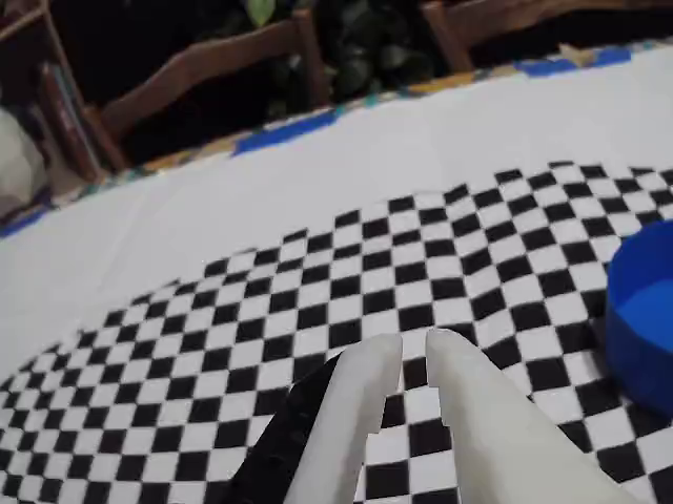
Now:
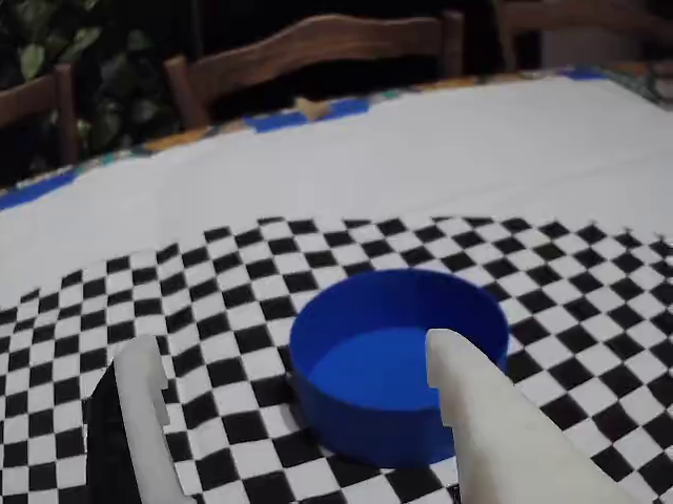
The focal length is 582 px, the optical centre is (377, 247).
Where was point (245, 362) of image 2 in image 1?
[549, 307]
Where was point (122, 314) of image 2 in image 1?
[411, 254]
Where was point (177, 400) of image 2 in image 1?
[476, 344]
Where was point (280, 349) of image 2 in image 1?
[583, 294]
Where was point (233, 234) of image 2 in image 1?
[526, 177]
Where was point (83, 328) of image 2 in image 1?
[365, 268]
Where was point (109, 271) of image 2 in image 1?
[392, 211]
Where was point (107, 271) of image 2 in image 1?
[390, 211]
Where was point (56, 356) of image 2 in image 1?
[332, 297]
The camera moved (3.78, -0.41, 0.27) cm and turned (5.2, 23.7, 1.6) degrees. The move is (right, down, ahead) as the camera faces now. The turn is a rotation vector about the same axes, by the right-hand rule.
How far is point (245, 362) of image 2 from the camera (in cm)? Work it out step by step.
Match in image 1: (549, 307)
Lens distortion: too large to triangulate
Estimated depth ~ 29.7 cm
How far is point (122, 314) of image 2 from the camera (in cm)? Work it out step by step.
Match in image 1: (411, 254)
Lens distortion: too large to triangulate
Estimated depth ~ 33.7 cm
